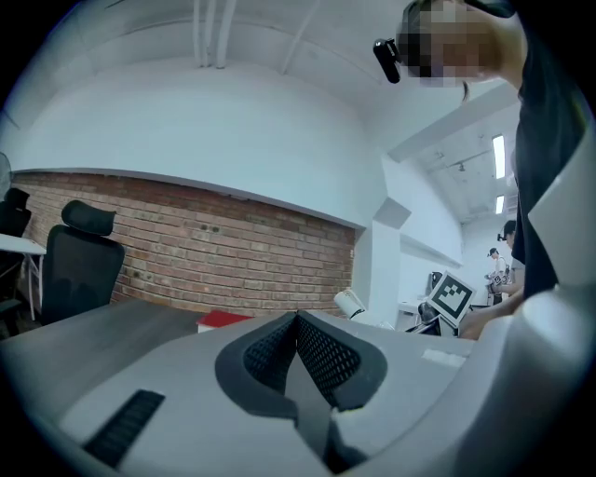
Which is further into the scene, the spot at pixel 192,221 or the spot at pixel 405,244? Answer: The spot at pixel 405,244
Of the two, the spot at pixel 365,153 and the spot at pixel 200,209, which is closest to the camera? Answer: The spot at pixel 200,209
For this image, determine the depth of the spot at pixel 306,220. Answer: Approximately 41.5 inches
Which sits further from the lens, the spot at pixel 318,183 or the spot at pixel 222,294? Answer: The spot at pixel 318,183
